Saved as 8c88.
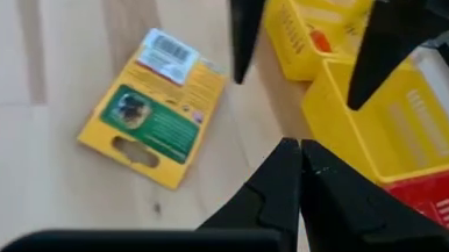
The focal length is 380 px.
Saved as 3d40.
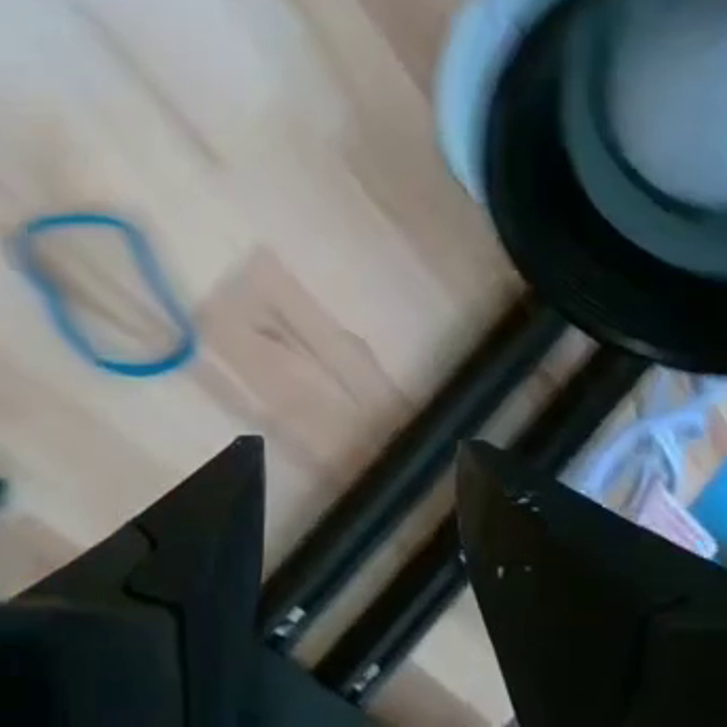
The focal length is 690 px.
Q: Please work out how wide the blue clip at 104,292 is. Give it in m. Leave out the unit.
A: 0.042
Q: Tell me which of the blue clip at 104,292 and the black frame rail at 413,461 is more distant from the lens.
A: black frame rail
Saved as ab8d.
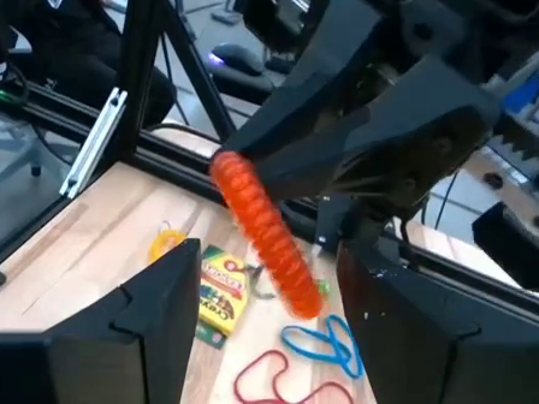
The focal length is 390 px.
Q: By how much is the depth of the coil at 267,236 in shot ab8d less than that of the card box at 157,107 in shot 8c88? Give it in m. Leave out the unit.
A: 0.157
